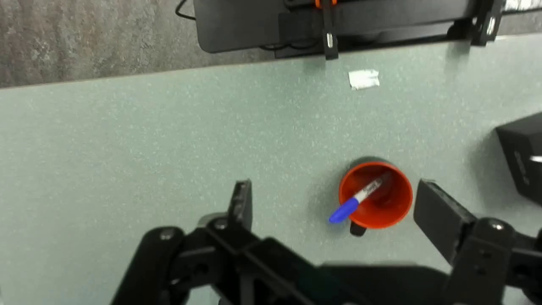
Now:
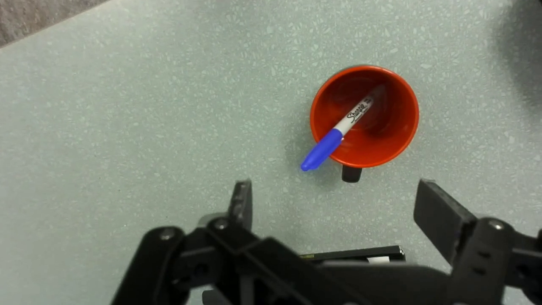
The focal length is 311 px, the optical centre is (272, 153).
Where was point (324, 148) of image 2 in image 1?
[346, 209]
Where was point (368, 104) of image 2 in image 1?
[378, 184]
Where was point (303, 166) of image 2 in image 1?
[330, 219]
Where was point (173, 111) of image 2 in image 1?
[230, 154]
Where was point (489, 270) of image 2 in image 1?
on the gripper
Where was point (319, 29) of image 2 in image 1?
[352, 123]
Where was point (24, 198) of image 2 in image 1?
[81, 193]
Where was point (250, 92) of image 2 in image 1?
[292, 154]
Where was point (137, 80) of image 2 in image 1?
[209, 126]
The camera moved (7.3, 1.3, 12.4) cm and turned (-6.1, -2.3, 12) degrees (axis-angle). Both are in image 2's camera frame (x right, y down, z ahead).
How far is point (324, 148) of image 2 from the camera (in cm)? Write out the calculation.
Same point in image 1: (346, 209)
Lens distortion: small
Corrected for the turn = (346, 209) rotated by (6.1, 2.3, -12) degrees = (365, 158)
Disparity in x = 365 - 324 = 41 px
Pixels from centre = 365 - 272 = 93 px
Depth = (focal length * move right - pixels from centre * move ahead) / disparity = (311 * 7.3 - 93 * 12.4) / 41 = (2270.3 - 1153.2) / 41 = 1117.1 / 41 = 27.2 cm
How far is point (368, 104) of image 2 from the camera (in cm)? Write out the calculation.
Same point in image 1: (378, 184)
Lens distortion: small
Corrected for the turn = (378, 184) rotated by (6.1, 2.3, -12) degrees = (393, 127)
Disparity in x = 393 - 368 = 25 px
Pixels from centre = 393 - 272 = 121 px
Depth = (focal length * move right - pixels from centre * move ahead) / disparity = (311 * 7.3 - 121 * 12.4) / 25 = (2270.3 - 1500.4) / 25 = 769.9 / 25 = 30.8 cm
